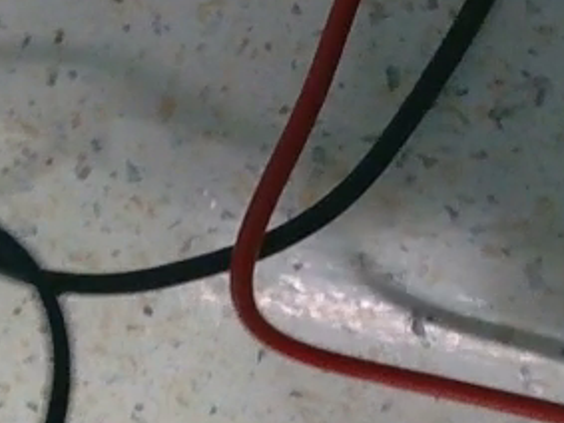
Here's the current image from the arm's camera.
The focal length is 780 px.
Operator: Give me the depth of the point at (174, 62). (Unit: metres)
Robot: About 0.120 metres
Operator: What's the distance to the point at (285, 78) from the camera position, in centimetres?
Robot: About 11.5 centimetres
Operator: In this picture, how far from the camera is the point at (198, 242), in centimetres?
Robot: About 13.0 centimetres
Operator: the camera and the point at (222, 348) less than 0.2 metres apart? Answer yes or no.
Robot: Yes
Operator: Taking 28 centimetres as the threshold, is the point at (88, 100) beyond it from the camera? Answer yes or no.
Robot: No
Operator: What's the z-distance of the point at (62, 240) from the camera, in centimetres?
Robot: About 13.9 centimetres
